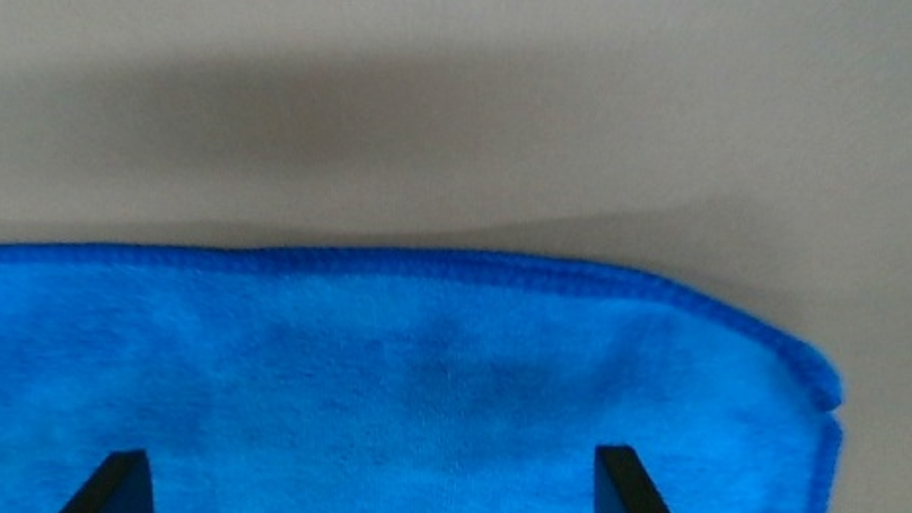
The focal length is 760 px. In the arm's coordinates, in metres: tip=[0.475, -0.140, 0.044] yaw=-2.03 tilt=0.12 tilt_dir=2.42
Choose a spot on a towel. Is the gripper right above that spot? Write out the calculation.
Towel: at (368, 427)
Going straight down, the gripper lands at: (388, 365)
Error right in the image: about -0.006 m
Error up in the image: about -0.020 m
Image right, in the arm's axes = (cos(yaw), sin(yaw)) = (cos(-2.03), sin(-2.03)) = (-0.443, -0.896)
Image up, in the arm's axes = (-sin(yaw), cos(yaw)) = (0.896, -0.443)
Move = error right * image right + error up * image up = -0.006 * (-0.443, -0.896) + (-0.020) * (0.896, -0.443) = (-0.015, 0.014) m
New position = tip + move = (0.475, -0.140) + (-0.015, 0.014) = (0.460, -0.126) m
Length of the move = sqrt((-0.015)^2 + 0.014^2) = 0.021 m
Lined up (within 0.02 m)? 0.021 >= 0.02, so no
